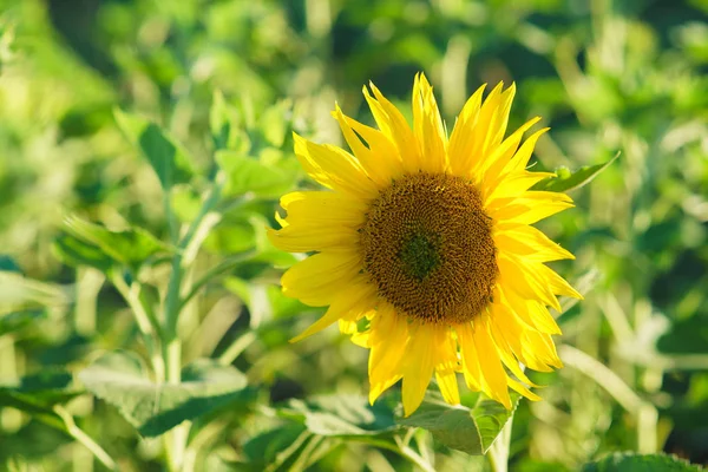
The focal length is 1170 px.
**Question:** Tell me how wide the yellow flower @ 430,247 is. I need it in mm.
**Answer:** That'd be about 207 millimetres.

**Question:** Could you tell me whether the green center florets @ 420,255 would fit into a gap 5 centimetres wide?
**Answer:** yep

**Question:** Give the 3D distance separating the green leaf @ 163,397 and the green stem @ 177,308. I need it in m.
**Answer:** Approximately 0.086 metres.

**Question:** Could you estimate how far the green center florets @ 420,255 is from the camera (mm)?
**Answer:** Roughly 700 millimetres from the viewpoint.

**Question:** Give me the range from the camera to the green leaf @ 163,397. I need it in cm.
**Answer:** It's 71.2 centimetres away.

